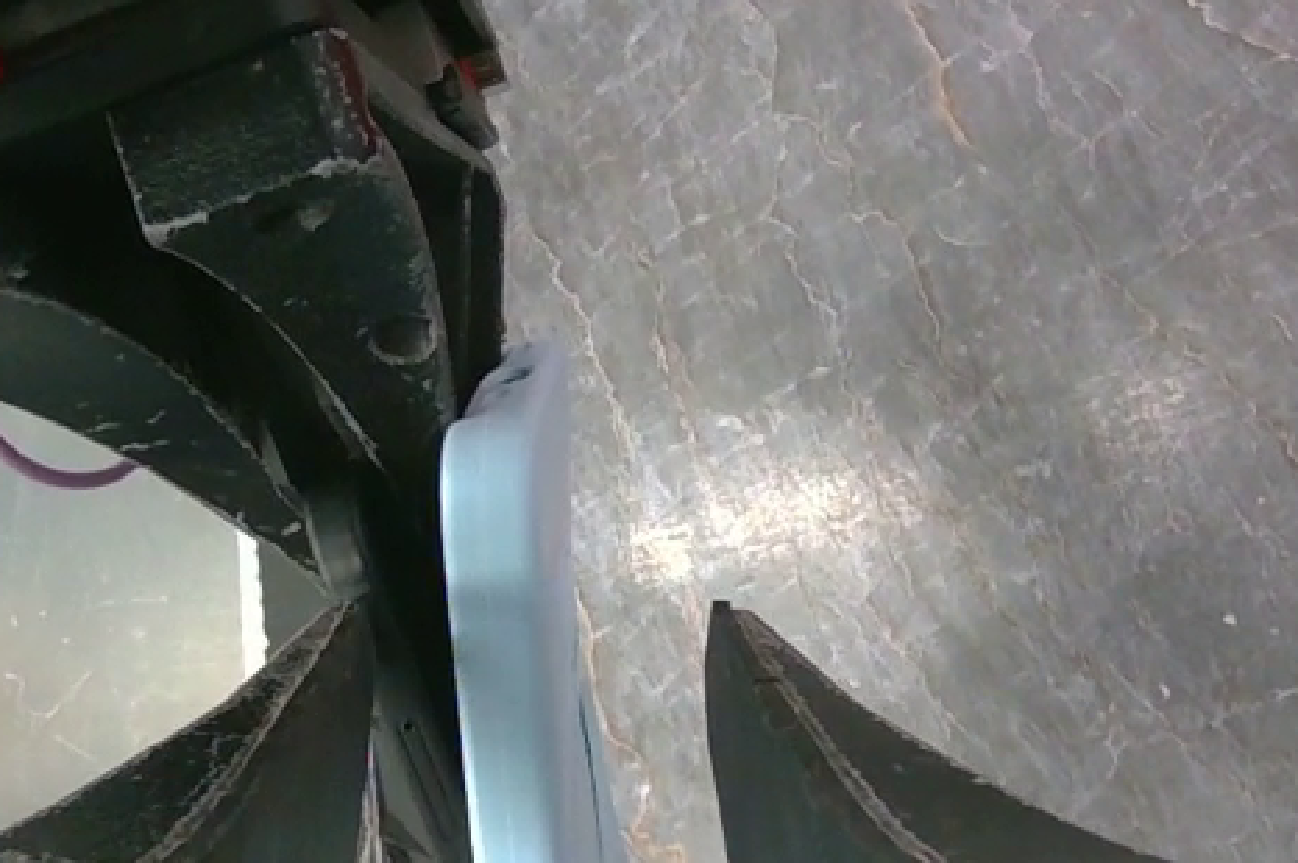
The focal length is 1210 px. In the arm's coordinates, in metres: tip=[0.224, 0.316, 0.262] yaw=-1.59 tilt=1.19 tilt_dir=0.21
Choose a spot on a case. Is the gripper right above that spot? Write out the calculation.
Case: pixel (536, 769)
Spot straight below the gripper: (538, 634)
Error right in the picture ≈ -0.006 m
Error up in the picture ≈ -0.016 m
Picture right, in the arm's axes = (cos(yaw), sin(yaw)) = (cos(-1.59), sin(-1.59)) = (-0.019, -1.000)
Picture up, in the arm's axes = (-sin(yaw), cos(yaw)) = (1.000, -0.019)
Move = error right × picture right + error up × picture up = -0.006 × (-0.019, -1.000) + (-0.016) × (1.000, -0.019) = (-0.016, 0.006) m
Goal = tip + move = (0.224, 0.316) + (-0.016, 0.006) = (0.208, 0.322) m
Distance to move = √((-0.016)² + 0.006²) = 0.017 m
Lined up (within 0.02 m)? 0.017 < 0.02, so yes
